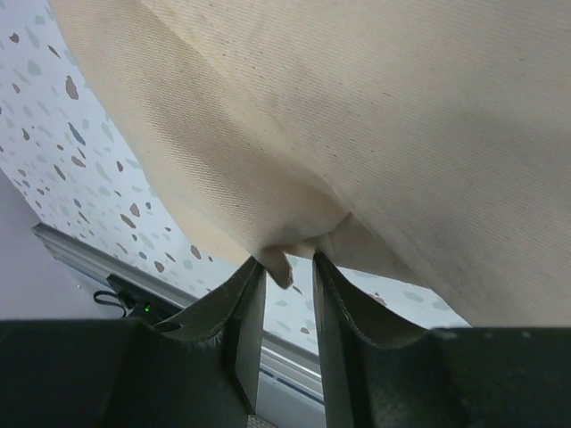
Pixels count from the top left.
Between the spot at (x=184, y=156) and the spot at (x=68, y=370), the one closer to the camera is the spot at (x=68, y=370).
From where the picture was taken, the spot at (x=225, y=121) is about 123 millimeters away.
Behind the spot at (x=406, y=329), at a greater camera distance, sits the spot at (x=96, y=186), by 277 millimeters.
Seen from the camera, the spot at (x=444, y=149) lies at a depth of 108 millimeters.
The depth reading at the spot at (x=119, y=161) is 293 millimeters.
